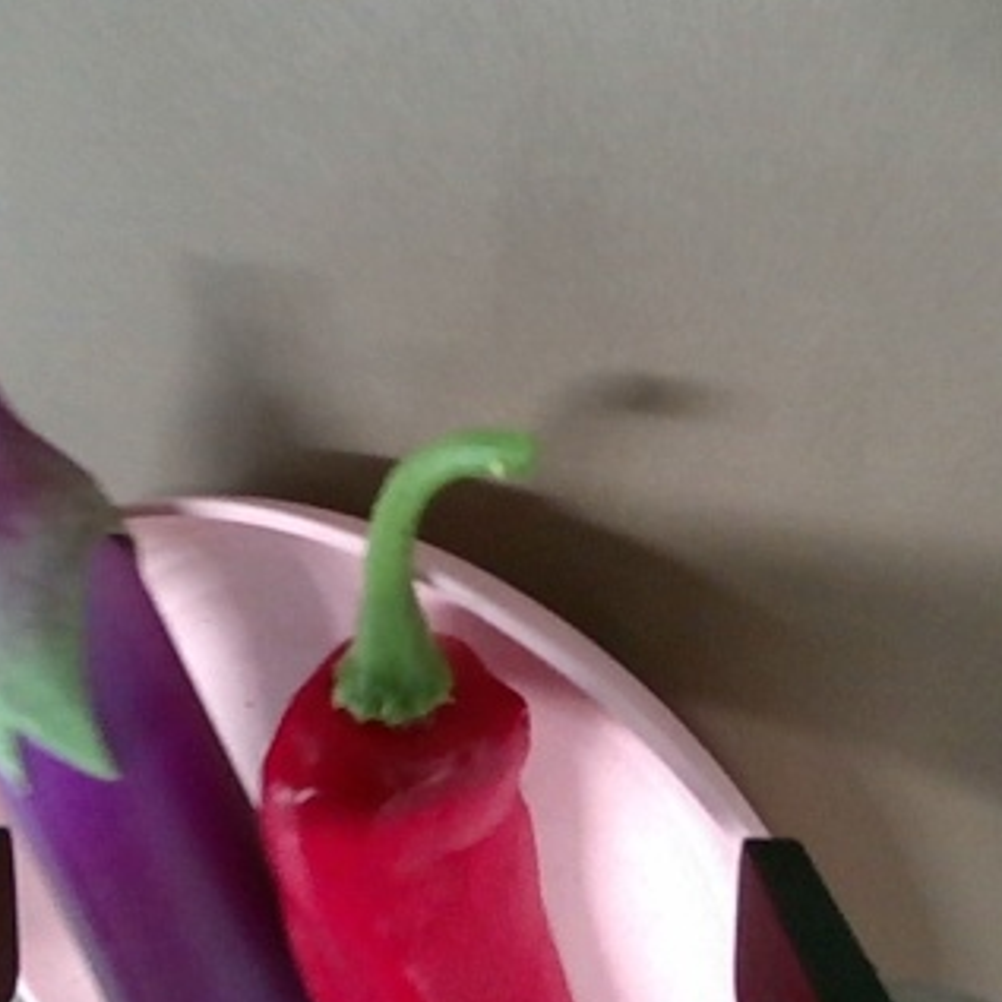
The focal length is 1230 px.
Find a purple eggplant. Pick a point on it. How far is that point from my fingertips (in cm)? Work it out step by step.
Where the fingertips would meet: at (378, 909), depth ≈ 16.4 cm
Purple eggplant: at (42, 640), depth ≈ 17.6 cm
Forward = object depth - fingertip depth = 17.6 - 16.4 = 1.2 cm
Right of the fingertips ≈ -4.9 cm
Down from the fingertips ≈ -3.4 cm
Distance = √(forward² + right² + down²) = √(1.2² + (-4.9)² + (-3.4)²) = 6.1 cm
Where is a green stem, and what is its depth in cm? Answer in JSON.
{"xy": [393, 678], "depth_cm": 17.3}
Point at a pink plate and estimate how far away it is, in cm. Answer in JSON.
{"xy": [640, 813], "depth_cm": 20.5}
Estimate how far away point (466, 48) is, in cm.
17.5
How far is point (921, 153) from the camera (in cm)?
15.3
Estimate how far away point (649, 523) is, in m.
0.191
